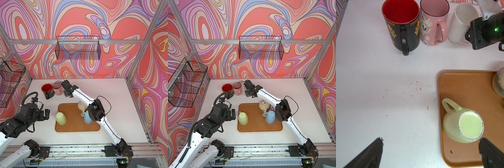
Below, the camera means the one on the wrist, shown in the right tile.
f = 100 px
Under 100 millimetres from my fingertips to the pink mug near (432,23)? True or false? false
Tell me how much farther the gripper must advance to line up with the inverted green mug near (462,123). 9.2 centimetres
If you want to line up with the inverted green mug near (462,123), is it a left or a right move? right
